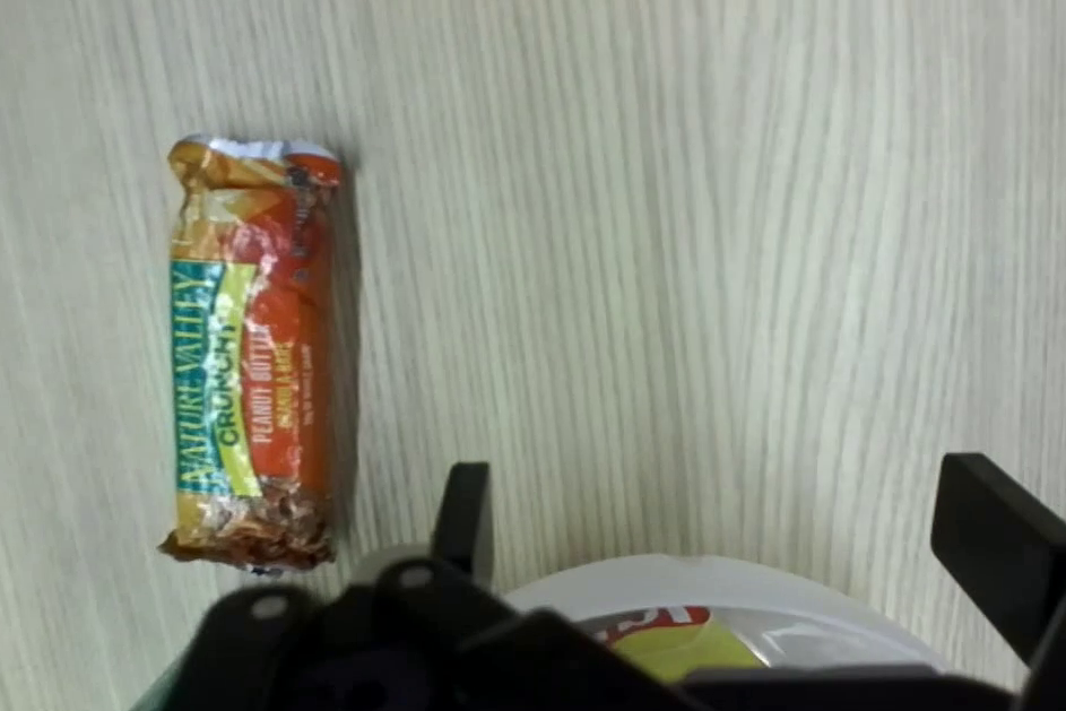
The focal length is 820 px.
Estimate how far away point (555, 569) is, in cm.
26.8
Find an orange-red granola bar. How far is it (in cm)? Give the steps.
Pixel: (252, 350)
Edge pixels: (249, 568), (258, 141)
Apparent span = √((258 - 249)² + (568 - 141)²) = 427 px
Actual span ≈ 12.1 cm
Distance from the camera = focal length · actual span / apparent span = 820 · 12.1 / 427 = 23.2 cm
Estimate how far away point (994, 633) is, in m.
0.273
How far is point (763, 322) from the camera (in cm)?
25.0
